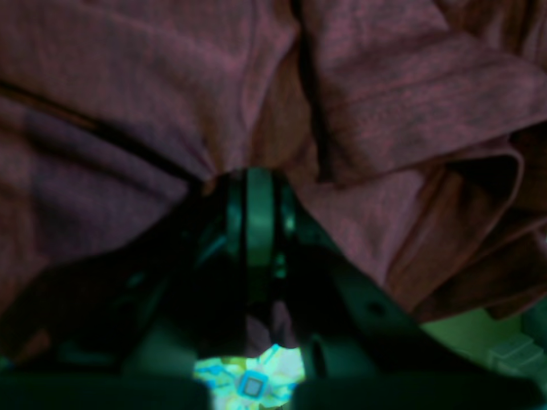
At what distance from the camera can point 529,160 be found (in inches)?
5.99

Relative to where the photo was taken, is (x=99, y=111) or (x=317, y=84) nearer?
(x=99, y=111)

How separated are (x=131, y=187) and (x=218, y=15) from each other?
0.194ft

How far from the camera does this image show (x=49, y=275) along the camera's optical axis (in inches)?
3.45

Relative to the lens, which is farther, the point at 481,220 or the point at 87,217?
the point at 481,220

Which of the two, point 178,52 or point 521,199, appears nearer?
point 178,52

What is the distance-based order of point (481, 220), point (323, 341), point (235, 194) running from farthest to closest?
point (481, 220) > point (235, 194) > point (323, 341)

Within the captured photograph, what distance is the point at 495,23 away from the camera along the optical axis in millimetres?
146

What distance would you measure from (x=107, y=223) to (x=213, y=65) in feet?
0.189

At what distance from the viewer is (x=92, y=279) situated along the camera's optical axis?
0.092 m

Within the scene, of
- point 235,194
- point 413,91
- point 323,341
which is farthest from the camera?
point 413,91

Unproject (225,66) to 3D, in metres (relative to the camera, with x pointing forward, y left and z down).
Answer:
(0.095, 0.015, -0.043)

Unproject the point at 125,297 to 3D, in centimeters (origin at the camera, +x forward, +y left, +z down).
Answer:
(6.4, 3.1, 2.0)

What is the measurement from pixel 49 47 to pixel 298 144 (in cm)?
8.0

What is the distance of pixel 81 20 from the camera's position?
0.082 meters

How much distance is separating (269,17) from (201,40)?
0.026 meters

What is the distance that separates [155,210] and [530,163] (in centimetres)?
17.0

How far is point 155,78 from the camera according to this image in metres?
0.091

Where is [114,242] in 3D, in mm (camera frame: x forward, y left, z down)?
(92, 49, 11)

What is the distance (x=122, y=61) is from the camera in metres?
0.087

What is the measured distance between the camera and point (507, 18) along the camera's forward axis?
0.486ft

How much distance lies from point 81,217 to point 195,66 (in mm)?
56

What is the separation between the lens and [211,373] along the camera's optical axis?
13.9 centimetres
